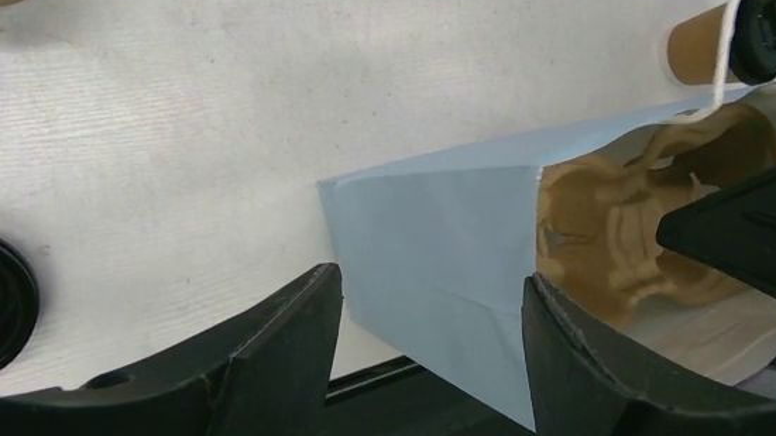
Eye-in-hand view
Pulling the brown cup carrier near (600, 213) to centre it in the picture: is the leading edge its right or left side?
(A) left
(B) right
A
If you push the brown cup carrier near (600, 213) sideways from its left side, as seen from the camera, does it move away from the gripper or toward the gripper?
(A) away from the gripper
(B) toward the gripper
A
